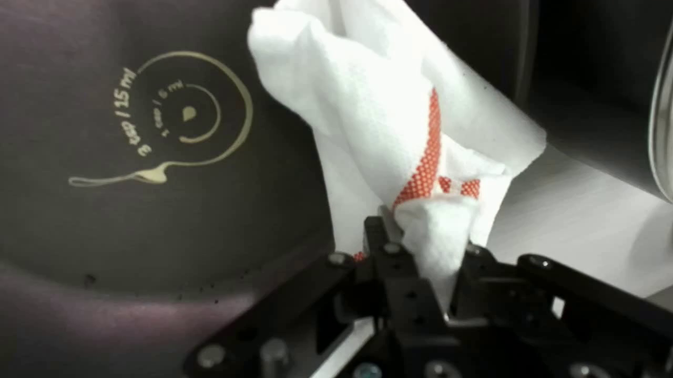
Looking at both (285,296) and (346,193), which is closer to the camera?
(285,296)

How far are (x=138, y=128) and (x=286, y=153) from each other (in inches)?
2.85

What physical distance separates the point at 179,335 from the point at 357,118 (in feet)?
0.510

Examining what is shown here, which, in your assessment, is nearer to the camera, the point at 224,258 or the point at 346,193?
the point at 346,193

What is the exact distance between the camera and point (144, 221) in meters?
0.199

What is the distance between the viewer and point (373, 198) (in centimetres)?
16.3

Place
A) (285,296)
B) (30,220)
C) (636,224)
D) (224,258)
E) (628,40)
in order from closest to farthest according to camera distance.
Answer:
(285,296), (628,40), (30,220), (224,258), (636,224)

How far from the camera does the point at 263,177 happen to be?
0.211m

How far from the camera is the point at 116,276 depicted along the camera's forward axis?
20.6cm

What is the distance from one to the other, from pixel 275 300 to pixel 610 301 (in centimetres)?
8.7

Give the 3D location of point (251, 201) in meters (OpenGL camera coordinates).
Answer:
(-0.048, -0.007, -0.215)

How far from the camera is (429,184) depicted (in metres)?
0.146

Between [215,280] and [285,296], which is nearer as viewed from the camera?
[285,296]

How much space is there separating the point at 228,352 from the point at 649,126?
16.6 centimetres

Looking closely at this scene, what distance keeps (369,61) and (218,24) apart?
2.94 inches

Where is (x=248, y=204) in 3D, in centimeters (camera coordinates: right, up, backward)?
(-4.9, -0.8, -21.6)

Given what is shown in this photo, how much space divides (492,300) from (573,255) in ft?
1.142

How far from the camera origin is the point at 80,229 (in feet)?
0.619

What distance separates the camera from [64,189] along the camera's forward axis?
17.8 cm

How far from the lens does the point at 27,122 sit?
161 mm

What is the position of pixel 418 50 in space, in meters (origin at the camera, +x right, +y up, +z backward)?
(0.031, 0.054, -0.147)

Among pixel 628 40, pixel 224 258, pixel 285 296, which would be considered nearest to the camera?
pixel 285 296

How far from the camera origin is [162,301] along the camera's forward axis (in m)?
0.218
